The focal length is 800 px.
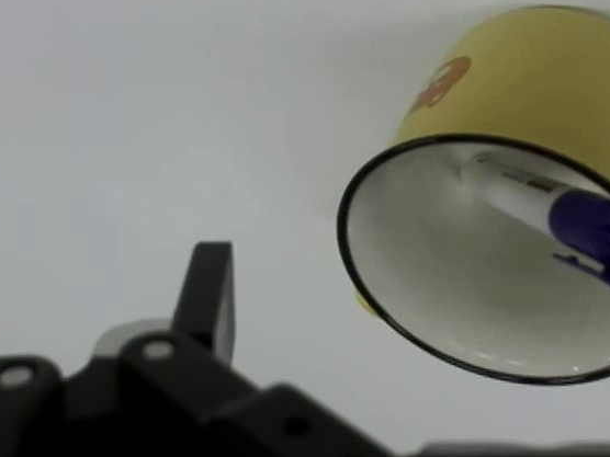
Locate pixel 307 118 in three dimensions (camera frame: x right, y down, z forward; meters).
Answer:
(0.001, -0.047, 0.344)

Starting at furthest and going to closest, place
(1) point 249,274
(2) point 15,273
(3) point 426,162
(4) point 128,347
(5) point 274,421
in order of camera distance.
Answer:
(2) point 15,273 > (1) point 249,274 > (3) point 426,162 > (4) point 128,347 > (5) point 274,421

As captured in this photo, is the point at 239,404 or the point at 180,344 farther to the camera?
the point at 180,344

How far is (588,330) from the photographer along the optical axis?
24.6 centimetres

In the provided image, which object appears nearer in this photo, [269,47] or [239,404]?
[239,404]

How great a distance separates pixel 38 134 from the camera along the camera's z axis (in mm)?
430

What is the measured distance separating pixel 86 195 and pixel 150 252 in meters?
0.049

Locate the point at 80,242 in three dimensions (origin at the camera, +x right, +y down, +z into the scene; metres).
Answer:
(-0.136, 0.008, 0.487)

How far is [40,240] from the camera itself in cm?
50.5

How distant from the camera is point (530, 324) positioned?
0.858 feet

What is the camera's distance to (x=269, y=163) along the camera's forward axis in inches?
14.68

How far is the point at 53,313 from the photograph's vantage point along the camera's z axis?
56.5 cm

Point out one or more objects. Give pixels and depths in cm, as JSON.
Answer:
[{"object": "cup", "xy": [562, 83], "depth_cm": 22.5}, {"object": "white table", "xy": [34, 50], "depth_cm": 38.6}]

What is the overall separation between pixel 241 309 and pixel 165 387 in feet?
1.172

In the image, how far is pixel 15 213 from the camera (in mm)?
494

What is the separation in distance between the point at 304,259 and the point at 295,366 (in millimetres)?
97

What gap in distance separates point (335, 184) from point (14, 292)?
305 millimetres

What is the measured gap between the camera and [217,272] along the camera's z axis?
0.142 metres
